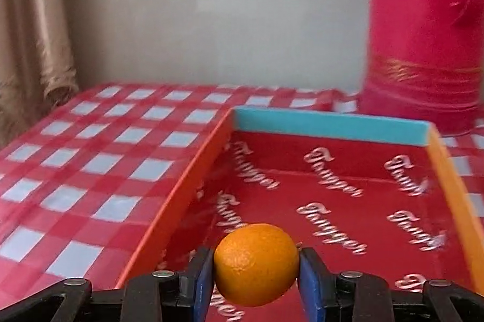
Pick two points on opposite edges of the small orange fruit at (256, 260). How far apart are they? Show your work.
Actual size ≈ 2.9 cm
Endpoints: (256, 224), (256, 306)
Apparent size = 306 − 224 = 82 px
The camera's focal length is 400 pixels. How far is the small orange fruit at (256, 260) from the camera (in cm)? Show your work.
Distance = focal length × actual size / apparent size = 400 × 2.9 / 82 = 14.1 cm
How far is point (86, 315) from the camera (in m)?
0.09
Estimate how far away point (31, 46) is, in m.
0.54
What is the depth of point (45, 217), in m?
0.29
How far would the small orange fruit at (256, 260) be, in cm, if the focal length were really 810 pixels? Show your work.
Distance = focal length × actual size / apparent size = 810 × 2.9 / 82 = 28.6 cm
